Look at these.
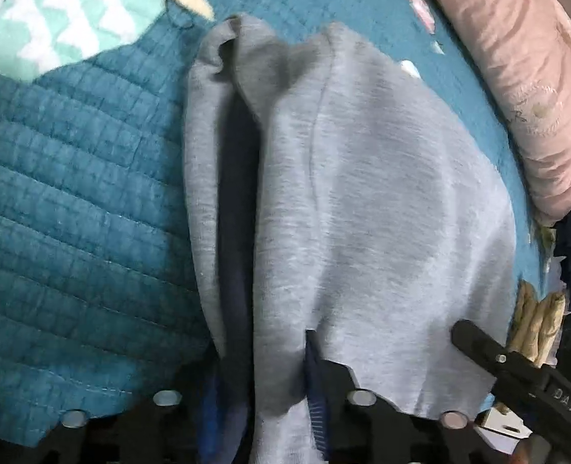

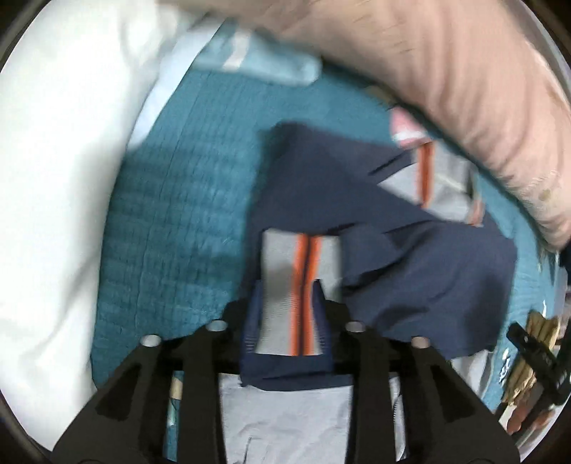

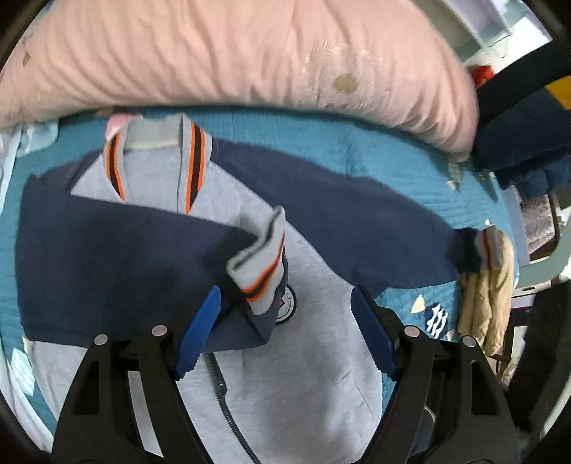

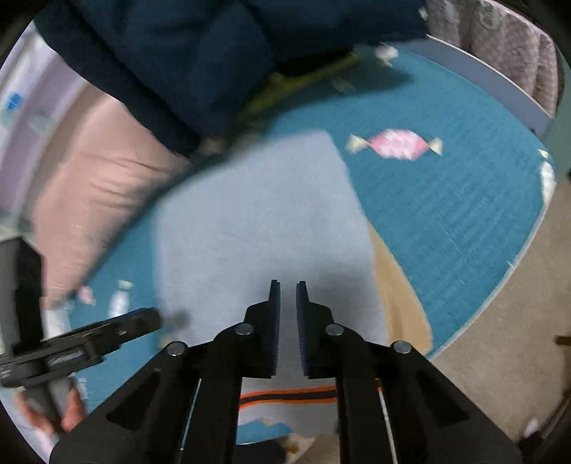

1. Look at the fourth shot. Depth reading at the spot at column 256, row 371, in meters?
Looks like 0.066m.
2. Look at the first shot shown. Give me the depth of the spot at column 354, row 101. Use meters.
It's 0.126m away.
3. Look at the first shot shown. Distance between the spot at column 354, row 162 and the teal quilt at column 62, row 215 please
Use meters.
Around 0.120m, point to point.
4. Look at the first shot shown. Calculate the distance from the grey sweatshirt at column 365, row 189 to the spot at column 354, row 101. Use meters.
It comes to 0.040m.
